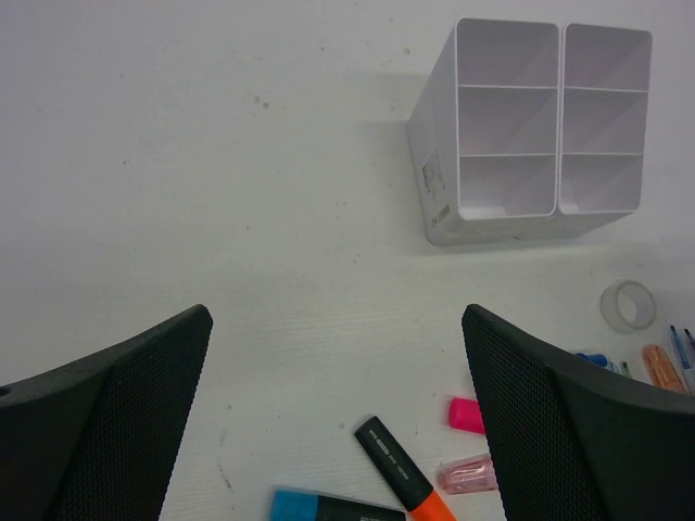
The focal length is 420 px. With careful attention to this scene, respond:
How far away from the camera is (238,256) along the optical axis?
1.226 feet

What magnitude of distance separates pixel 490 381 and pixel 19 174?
1.362 feet

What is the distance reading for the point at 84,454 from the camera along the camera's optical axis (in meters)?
0.081

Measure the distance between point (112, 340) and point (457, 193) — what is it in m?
0.302

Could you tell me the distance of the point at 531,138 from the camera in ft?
1.266

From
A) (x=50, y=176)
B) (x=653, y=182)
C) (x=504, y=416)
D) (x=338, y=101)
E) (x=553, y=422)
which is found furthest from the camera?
(x=653, y=182)

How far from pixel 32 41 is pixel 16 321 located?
0.866 feet

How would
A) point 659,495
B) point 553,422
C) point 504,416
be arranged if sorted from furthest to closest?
point 504,416 > point 553,422 > point 659,495

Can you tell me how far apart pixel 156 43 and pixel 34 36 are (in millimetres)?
106

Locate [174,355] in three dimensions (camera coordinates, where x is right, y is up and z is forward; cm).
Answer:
(-5.1, -2.6, 11.9)

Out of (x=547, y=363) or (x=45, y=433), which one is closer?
(x=45, y=433)

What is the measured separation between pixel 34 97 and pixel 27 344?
0.223m

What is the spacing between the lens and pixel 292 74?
439 mm

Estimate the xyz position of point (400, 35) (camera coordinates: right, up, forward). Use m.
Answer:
(0.053, 0.262, 0.483)

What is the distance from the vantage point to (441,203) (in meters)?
0.378

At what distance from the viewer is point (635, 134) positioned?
388 mm

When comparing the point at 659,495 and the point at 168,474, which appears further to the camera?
the point at 168,474

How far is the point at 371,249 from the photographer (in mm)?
401

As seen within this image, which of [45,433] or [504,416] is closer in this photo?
[45,433]

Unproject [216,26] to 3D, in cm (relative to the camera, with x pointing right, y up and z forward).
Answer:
(-14.4, 24.7, 43.7)

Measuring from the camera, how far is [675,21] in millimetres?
590

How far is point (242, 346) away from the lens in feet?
1.159

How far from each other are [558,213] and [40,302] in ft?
1.430
